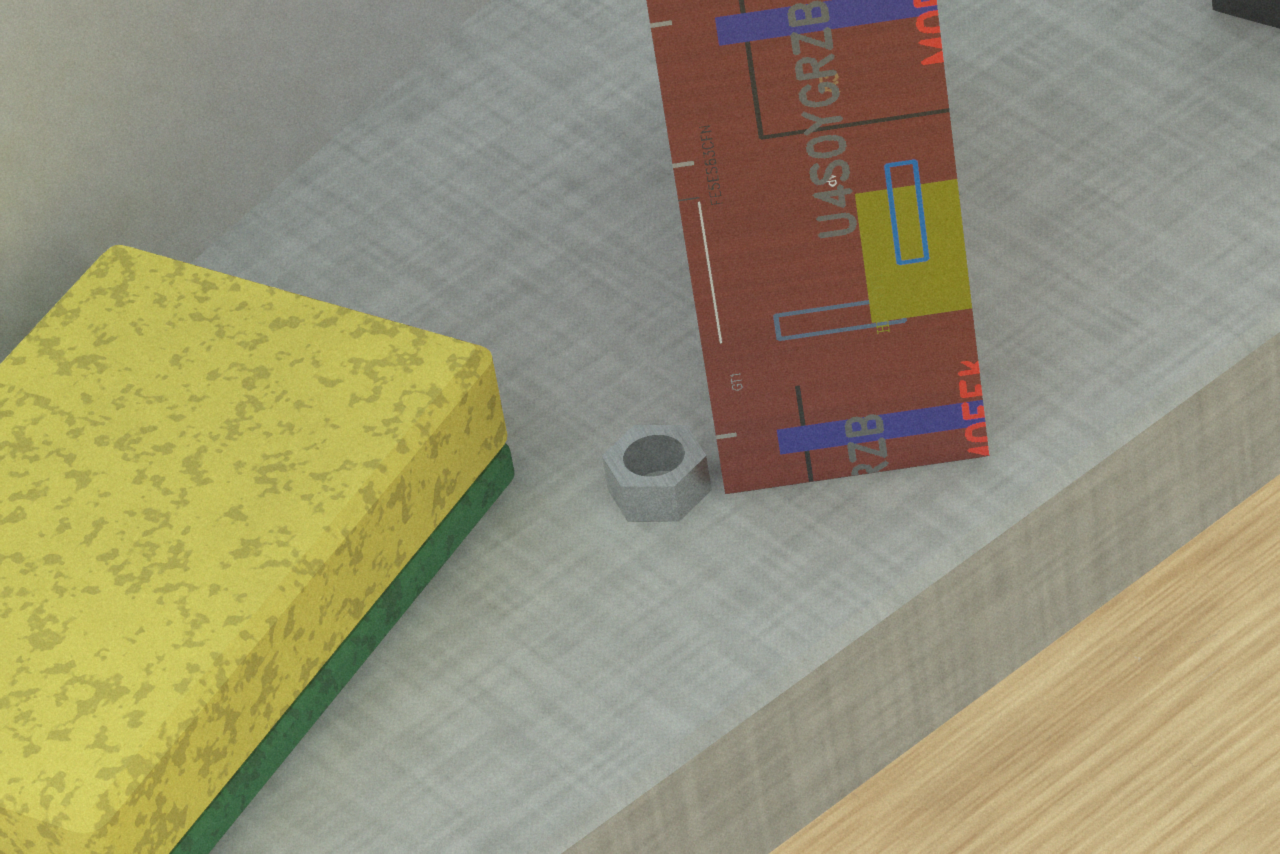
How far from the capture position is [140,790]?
69.0cm

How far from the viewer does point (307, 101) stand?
2.675 feet

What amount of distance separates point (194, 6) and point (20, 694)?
128 millimetres

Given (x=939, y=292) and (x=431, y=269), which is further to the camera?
(x=431, y=269)

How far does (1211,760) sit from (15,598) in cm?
128.9

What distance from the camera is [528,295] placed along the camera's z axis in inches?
31.07

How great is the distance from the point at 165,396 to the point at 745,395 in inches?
3.16

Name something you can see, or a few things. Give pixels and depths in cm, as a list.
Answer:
- nut (651,457): 75.5 cm

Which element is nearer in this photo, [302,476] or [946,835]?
[302,476]

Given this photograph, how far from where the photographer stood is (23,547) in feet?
2.376

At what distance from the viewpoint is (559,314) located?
785 mm

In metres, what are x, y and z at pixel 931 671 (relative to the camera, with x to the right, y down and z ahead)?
(0.040, 0.034, 0.744)

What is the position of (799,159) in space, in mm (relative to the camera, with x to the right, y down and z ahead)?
(21, -35, 712)

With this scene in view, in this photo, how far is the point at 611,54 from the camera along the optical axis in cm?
83.0

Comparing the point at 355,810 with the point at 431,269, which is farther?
the point at 431,269

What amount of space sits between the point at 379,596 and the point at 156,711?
47 millimetres

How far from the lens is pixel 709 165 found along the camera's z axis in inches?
28.02

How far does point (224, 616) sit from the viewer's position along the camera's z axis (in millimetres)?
709
